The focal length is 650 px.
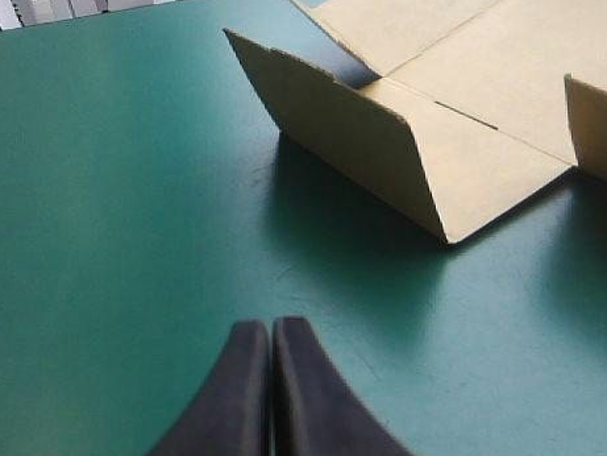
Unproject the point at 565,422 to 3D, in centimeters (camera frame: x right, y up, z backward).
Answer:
(11.2, -8.3, -29.5)

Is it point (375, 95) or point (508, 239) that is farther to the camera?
point (375, 95)

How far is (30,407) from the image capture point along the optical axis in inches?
12.83

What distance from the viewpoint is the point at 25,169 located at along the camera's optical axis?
0.49 metres

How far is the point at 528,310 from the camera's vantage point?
0.34 m

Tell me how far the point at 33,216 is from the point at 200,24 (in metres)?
0.30

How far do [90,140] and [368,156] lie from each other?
24.3 cm

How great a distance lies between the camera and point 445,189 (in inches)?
16.44

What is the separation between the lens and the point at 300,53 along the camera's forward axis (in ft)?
1.91

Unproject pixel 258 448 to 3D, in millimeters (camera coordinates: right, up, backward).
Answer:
(-6, -27, -81)

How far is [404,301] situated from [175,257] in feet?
0.46

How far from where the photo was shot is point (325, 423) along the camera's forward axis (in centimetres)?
8.3

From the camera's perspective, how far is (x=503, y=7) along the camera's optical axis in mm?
570

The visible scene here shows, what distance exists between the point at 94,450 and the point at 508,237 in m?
0.25

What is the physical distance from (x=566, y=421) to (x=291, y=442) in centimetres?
24.7

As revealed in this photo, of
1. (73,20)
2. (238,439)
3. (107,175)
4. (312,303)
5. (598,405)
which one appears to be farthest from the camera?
(73,20)

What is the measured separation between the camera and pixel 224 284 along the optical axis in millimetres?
377

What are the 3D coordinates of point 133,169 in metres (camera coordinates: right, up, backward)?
(-0.125, 0.043, -0.472)

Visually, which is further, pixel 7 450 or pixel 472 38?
pixel 472 38

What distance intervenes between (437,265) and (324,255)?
6.4 cm

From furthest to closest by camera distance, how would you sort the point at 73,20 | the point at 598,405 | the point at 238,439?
the point at 73,20
the point at 598,405
the point at 238,439

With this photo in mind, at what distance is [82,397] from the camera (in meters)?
0.33
